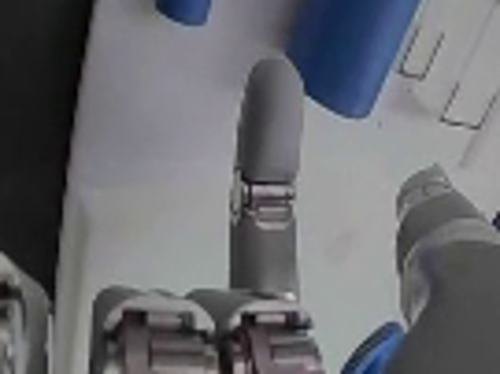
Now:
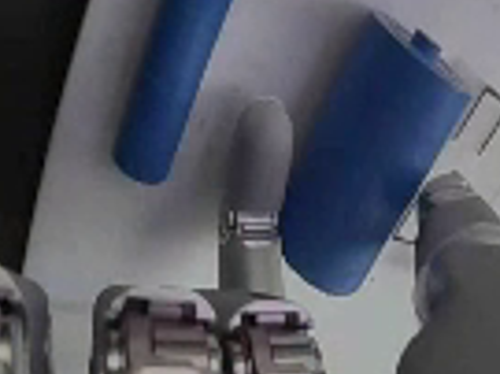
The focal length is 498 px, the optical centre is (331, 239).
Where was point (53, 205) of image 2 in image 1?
[100, 63]
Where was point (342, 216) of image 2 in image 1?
[350, 42]
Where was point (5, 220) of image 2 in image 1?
[56, 86]
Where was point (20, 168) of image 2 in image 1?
[69, 32]
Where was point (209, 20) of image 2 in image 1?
out of view
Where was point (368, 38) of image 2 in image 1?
out of view
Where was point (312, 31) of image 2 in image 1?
out of view
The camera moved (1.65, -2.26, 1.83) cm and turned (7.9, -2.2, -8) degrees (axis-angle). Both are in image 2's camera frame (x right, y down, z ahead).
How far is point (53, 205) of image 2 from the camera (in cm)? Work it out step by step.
Match in image 1: (100, 63)
Lens distortion: too large to triangulate
Depth by eye ≈ 11.6 cm
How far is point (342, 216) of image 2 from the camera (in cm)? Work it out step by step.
Match in image 1: (350, 42)
Lens distortion: too large to triangulate
Depth by eye ≈ 13.5 cm
